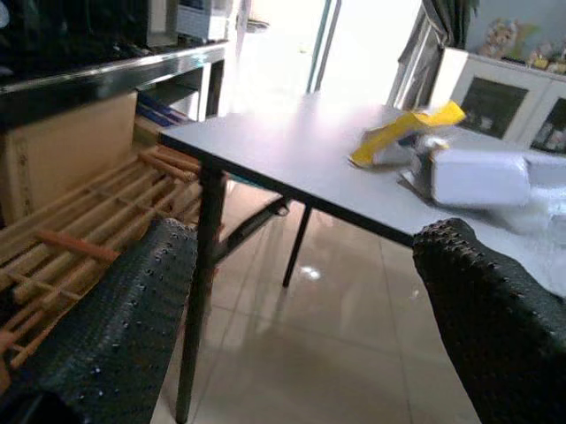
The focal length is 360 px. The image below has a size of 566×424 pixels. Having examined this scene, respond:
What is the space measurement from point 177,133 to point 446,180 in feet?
1.09

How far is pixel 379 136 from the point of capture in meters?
0.47

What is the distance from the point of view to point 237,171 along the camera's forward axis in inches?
16.44

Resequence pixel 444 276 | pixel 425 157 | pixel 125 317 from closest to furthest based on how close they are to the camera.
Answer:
pixel 125 317 → pixel 444 276 → pixel 425 157

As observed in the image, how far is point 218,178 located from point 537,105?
1443 mm

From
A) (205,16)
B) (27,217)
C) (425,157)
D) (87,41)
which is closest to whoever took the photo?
(425,157)

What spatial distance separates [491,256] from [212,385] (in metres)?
0.93

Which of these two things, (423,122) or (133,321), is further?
(423,122)

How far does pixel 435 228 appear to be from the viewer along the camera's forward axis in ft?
0.31

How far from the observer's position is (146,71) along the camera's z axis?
92.2 centimetres

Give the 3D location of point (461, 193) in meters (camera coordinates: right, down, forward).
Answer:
(0.203, -0.019, 0.401)

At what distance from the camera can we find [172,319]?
0.260ft

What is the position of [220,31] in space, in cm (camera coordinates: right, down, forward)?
(-23.8, -70.1, 138.3)

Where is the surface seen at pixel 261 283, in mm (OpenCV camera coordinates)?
(-69, 248, 1210)

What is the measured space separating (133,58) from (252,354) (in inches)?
32.10

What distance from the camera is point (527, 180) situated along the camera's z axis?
0.38 meters

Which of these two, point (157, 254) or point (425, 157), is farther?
point (425, 157)

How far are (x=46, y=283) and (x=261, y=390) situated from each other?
57.5 cm

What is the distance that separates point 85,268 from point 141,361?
0.57 meters

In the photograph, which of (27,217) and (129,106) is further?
(129,106)

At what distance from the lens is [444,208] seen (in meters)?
0.41

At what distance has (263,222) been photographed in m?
0.70

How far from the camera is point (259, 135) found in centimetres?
49.7
